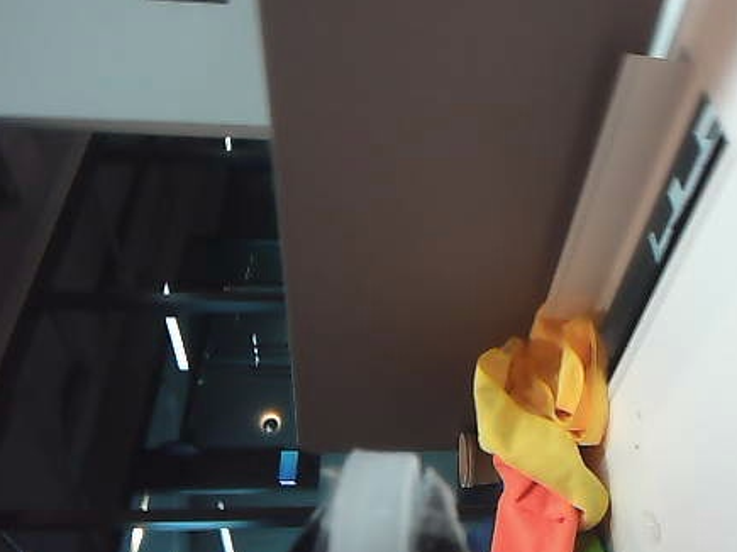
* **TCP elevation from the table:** 255 millimeters
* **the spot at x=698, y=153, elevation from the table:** 0 millimeters
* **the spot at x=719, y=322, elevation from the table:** 0 millimeters
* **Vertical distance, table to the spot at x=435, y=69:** 197 millimeters
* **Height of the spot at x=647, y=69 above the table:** 34 millimeters
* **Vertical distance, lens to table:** 260 millimeters
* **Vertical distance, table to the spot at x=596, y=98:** 51 millimeters
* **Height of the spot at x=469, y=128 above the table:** 161 millimeters
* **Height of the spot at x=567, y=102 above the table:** 77 millimeters
